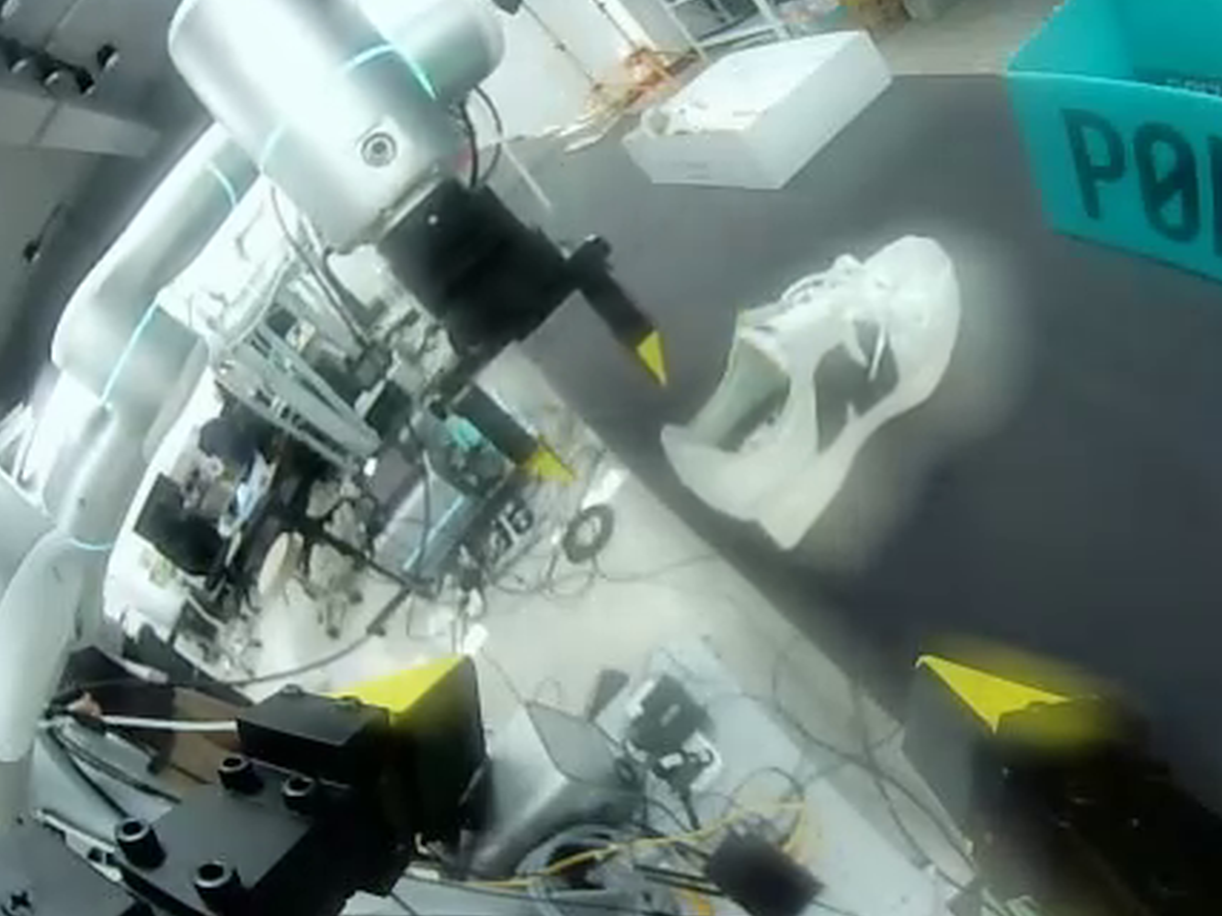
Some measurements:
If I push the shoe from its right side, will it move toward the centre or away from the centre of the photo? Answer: Toward the centre.
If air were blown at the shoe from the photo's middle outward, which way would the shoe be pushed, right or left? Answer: Right.
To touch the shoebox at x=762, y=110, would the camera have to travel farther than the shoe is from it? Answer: Yes.
